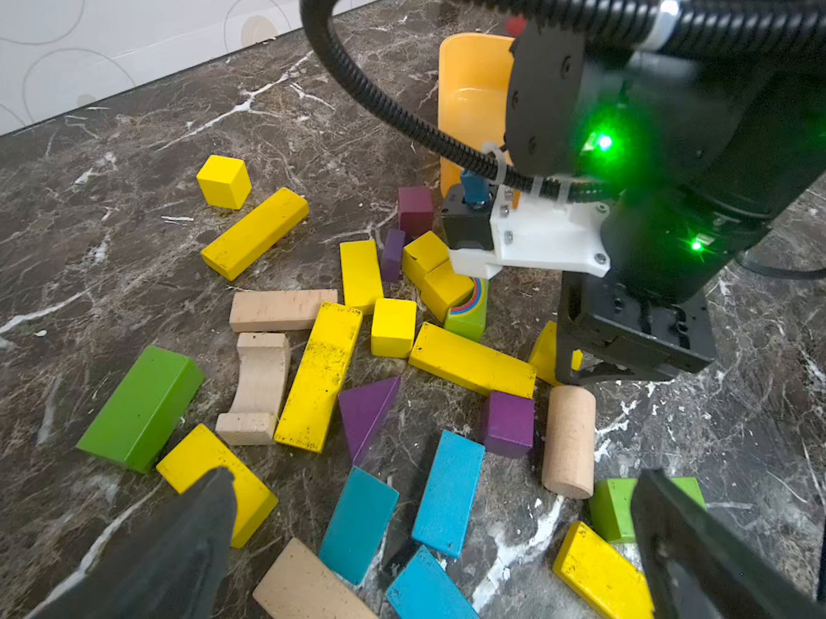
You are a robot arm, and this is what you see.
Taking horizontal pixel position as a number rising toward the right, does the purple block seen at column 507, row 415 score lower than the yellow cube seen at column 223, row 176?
no

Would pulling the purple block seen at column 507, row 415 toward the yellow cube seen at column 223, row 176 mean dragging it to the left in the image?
yes

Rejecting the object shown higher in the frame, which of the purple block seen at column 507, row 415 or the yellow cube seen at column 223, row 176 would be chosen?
the purple block

